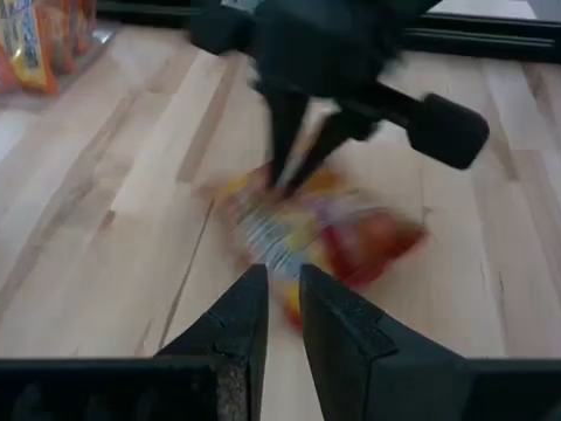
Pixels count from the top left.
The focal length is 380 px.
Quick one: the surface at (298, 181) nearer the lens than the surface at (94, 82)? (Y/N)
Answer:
Y.
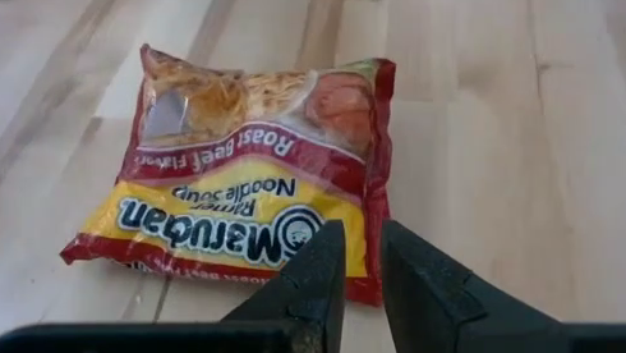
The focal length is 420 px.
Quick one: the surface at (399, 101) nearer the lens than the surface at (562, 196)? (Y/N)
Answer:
N.
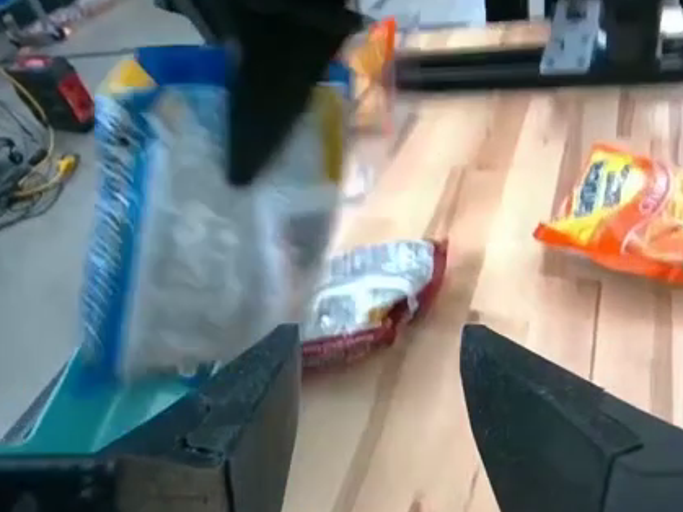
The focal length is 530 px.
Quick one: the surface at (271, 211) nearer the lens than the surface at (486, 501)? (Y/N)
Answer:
Y.
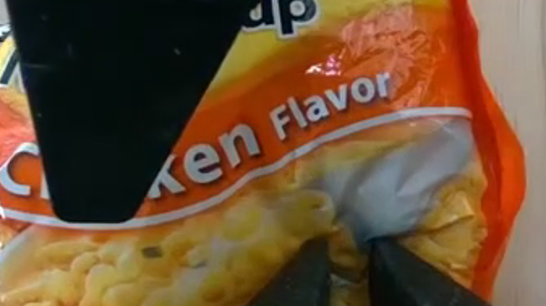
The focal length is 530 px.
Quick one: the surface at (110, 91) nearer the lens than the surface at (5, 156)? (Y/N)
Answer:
Y.
